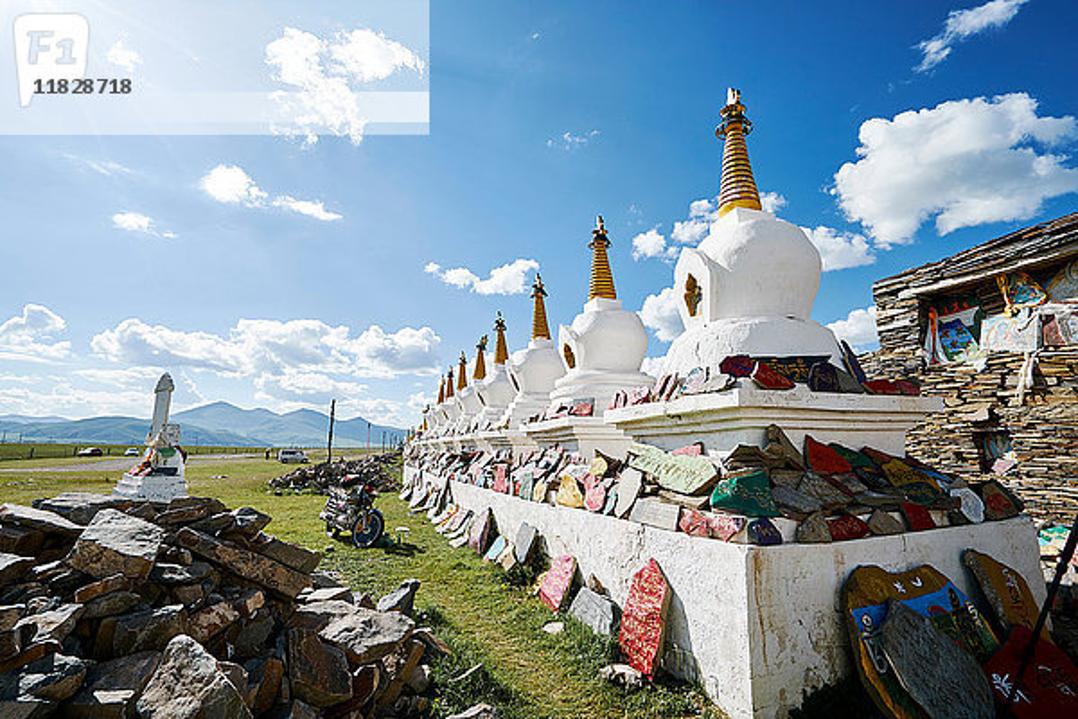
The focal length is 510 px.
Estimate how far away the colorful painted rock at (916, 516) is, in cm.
395.3
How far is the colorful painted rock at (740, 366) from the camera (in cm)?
441.8
